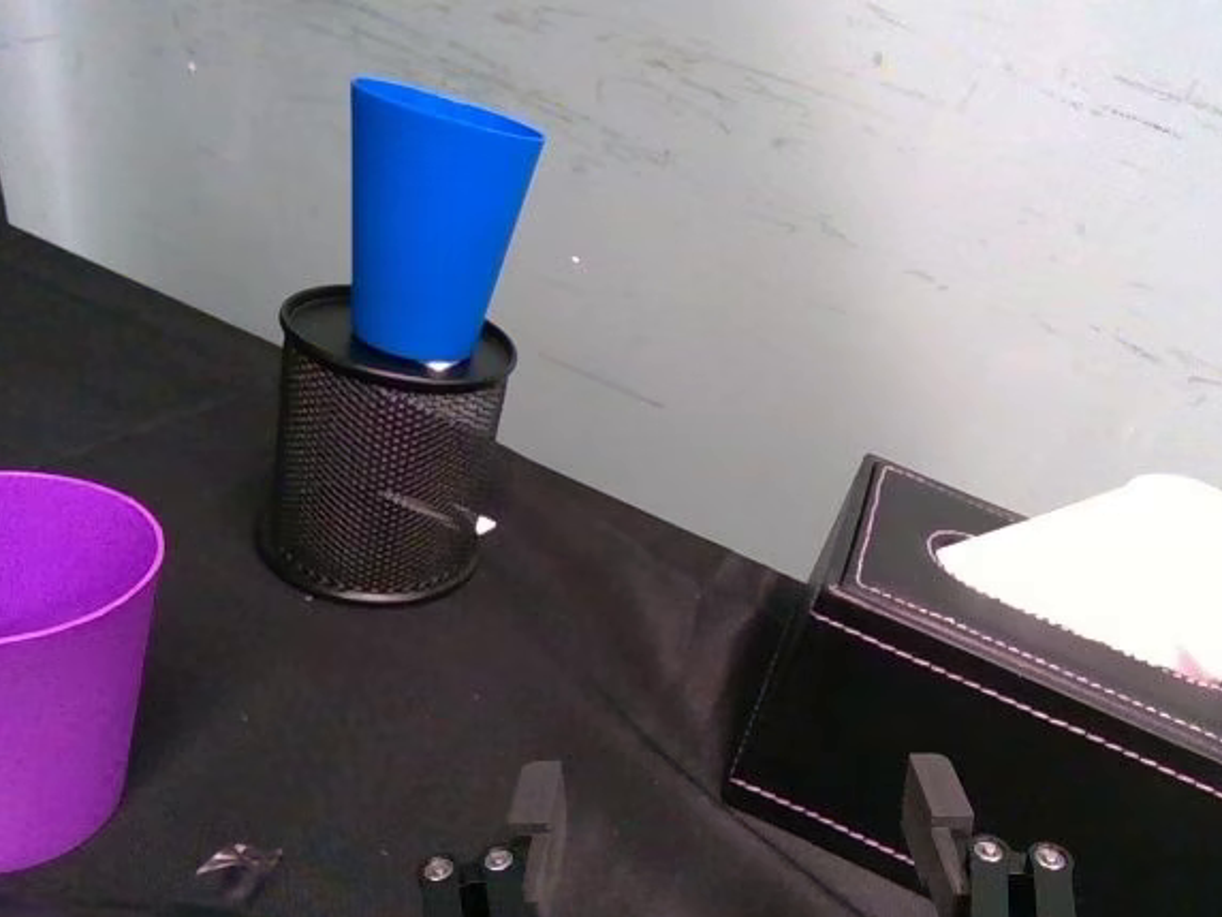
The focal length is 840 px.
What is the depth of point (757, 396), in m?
0.683
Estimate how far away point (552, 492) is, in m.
0.435
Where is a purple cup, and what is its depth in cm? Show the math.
Location: (73, 544)
Edge pixels: (77, 479), (77, 843)
Size in pixels = 843 - 479 = 364 px
True size ≈ 9.0 cm
Distance = focal length · true size / size in pixels = 840 · 9.0 / 364 = 20.8 cm
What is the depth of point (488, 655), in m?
0.318
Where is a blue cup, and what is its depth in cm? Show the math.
Location: (445, 165)
Edge pixels: (352, 205), (505, 253)
Size in pixels = √((505 - 352)² + (253 - 205)²) = 160 px
True size ≈ 5.1 cm
Distance = focal length · true size / size in pixels = 840 · 5.1 / 160 = 26.8 cm
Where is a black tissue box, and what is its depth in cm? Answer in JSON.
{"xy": [1199, 800], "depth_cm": 23.3}
